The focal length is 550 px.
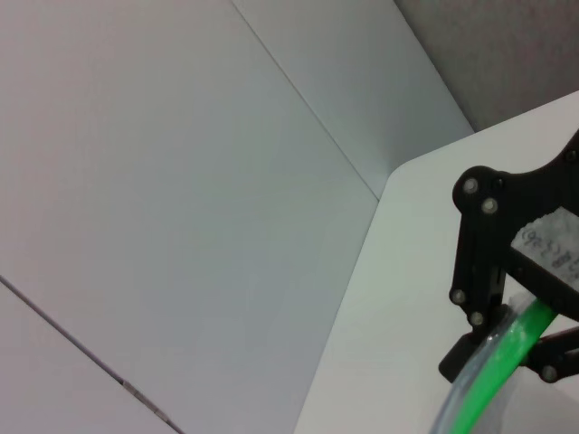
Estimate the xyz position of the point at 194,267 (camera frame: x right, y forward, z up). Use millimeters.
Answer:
(-71, 438, -38)

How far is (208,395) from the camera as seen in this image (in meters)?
0.43

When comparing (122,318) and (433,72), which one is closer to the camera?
(122,318)

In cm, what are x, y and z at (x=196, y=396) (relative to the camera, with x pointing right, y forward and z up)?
(-6.6, 42.2, -13.5)

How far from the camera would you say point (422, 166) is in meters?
0.57

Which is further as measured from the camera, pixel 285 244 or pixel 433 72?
pixel 433 72

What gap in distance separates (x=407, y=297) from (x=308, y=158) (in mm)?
174

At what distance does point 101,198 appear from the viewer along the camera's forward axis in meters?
0.40

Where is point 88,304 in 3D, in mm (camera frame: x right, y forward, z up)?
(-133, 378, -58)

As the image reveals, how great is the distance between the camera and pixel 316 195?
0.55 metres

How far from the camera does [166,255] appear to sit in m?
0.42

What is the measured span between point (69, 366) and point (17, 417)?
4.2cm

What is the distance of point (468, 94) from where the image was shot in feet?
2.50

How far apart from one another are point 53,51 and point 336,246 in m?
0.31

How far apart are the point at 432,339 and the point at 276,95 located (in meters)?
0.27

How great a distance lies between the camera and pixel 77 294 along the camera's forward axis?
374mm

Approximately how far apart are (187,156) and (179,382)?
177 mm

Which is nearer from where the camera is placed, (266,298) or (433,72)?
(266,298)

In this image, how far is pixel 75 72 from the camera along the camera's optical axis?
0.40 metres

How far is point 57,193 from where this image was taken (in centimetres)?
37.6

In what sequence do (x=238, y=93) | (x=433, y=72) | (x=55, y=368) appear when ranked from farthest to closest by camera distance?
(x=433, y=72) → (x=238, y=93) → (x=55, y=368)

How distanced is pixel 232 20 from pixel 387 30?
9.99 inches

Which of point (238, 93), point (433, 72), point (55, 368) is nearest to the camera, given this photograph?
point (55, 368)
